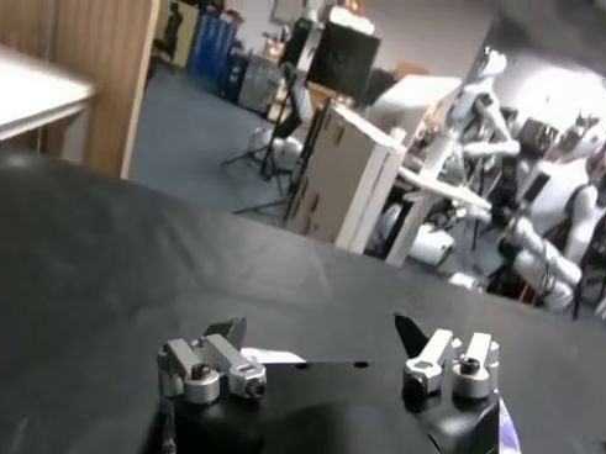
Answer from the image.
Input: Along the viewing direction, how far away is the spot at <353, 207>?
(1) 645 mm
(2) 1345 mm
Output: 2
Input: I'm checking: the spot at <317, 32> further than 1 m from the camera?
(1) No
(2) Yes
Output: 2
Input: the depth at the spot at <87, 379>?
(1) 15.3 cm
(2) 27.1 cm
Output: 2
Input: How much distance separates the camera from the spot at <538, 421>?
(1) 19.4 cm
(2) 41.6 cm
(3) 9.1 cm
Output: 2
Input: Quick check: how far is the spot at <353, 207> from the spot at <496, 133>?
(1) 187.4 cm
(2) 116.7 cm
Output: 1
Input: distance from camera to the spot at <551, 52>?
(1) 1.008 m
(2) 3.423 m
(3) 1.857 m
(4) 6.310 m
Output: 4
